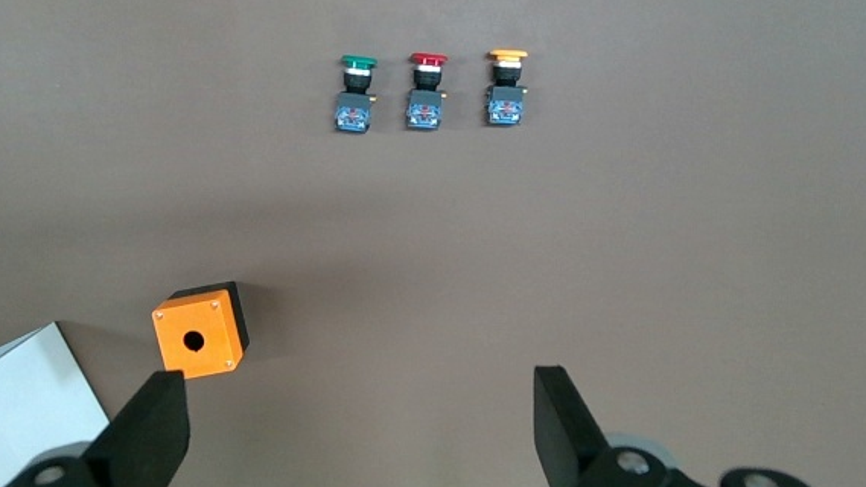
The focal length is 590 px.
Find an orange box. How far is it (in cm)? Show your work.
Location: (201, 327)
Edges: (159, 342), (243, 321)
Apparent span = √((243 - 159)² + (342 - 321)²) = 87 px
Physical span ≈ 8.7 cm
Distance from the camera = focal length · physical span / apparent span = 590 · 8.7 / 87 = 59.0 cm
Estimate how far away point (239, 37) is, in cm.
63.1
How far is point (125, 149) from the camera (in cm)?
64.4
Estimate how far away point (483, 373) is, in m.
0.677
